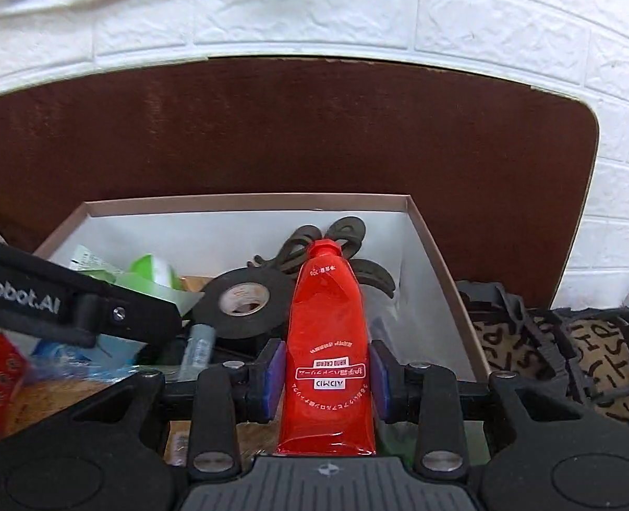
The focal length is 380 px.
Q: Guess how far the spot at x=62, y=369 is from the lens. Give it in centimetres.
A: Around 21.6 centimetres.
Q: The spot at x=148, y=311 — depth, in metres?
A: Maybe 0.204 metres.
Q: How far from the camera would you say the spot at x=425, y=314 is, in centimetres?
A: It's 25.4 centimetres away.
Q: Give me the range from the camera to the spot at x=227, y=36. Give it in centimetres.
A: It's about 29.3 centimetres away.
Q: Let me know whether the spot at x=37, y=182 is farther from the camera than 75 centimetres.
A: no
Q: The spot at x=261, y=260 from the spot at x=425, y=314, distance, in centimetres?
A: It comes to 15.8 centimetres.
